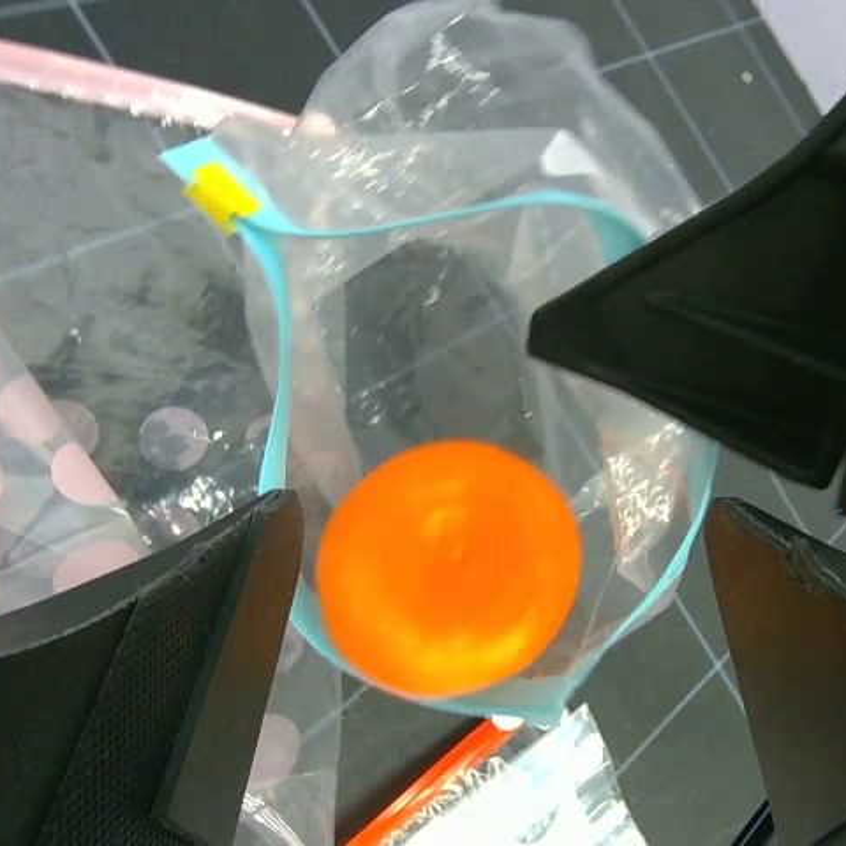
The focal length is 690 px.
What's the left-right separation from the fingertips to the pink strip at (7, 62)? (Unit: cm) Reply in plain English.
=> To line the gripper up with the pink strip at (7, 62), it needs to move 20.6 cm left.
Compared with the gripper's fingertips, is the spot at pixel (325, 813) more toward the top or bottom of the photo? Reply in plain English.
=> The spot at pixel (325, 813) is closer to the bottom edge than the gripper's fingertips.
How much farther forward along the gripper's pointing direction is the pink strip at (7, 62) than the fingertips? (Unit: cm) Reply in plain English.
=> Along the tool axis, the pink strip at (7, 62) sits beyond the tool tip by 21.6 cm.
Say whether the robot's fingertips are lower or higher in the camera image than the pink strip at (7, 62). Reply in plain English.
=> The robot's fingertips are lower in the camera image.
